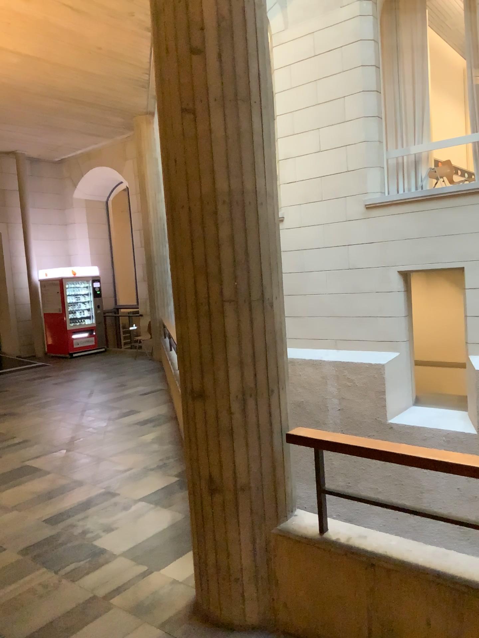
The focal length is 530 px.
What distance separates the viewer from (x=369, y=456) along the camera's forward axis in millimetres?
2189

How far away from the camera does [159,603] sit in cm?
267

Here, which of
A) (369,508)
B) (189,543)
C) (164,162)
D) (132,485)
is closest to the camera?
(369,508)

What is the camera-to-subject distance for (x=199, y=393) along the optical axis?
7.97 feet

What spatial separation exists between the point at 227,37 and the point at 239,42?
6 centimetres

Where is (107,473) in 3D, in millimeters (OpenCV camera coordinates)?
(-1109, 1367, 4488)

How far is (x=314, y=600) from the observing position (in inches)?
92.2

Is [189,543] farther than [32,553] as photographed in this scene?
No

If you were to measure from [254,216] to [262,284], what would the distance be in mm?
299

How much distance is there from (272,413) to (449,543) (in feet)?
2.90

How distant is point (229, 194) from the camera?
7.57 feet

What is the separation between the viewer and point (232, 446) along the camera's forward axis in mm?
2389

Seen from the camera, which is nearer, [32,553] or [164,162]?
[164,162]

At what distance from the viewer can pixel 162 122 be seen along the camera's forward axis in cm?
240

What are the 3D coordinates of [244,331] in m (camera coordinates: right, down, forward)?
(0.03, 0.09, 2.36)

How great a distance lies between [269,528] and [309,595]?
33cm

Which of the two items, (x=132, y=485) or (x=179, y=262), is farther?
(x=132, y=485)

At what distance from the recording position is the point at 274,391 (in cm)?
246

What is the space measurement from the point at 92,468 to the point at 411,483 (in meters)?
3.26

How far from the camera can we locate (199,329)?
2.39 metres

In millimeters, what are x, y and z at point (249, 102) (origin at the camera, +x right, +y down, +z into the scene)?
(48, -916, 2314)

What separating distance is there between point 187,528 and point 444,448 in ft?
5.99

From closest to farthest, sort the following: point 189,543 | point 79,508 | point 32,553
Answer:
point 189,543
point 32,553
point 79,508
